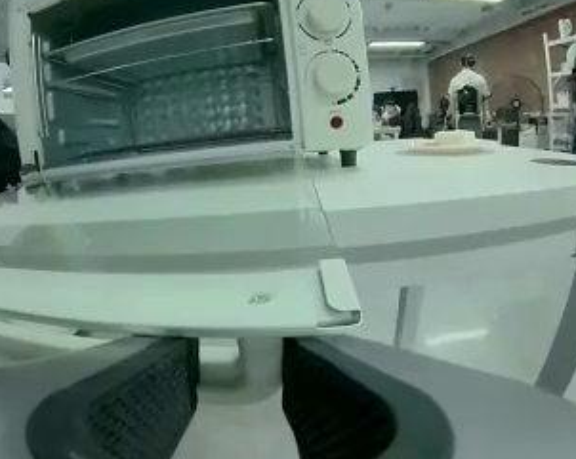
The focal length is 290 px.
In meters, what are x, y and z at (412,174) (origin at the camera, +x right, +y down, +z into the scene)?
(0.107, -0.045, 0.238)

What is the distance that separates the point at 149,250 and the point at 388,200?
0.440 ft

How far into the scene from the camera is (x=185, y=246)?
146 mm

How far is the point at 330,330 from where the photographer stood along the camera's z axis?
0.325 feet

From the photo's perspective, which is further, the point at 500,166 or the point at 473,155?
the point at 473,155

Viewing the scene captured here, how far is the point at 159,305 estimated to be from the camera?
0.331 feet

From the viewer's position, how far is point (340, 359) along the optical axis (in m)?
0.084

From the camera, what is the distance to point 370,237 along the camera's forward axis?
0.156 meters

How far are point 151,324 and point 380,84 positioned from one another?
5222 mm

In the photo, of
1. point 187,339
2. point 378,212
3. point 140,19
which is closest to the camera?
point 187,339

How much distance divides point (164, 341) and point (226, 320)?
0.87 inches

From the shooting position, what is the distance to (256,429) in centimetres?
77.5

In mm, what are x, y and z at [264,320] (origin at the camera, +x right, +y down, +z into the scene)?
(-8, 32, 99)

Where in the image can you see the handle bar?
[102,284]

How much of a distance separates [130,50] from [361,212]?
343 mm

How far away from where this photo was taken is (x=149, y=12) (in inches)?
11.15

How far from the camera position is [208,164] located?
0.903 ft

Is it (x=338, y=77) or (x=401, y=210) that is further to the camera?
(x=338, y=77)
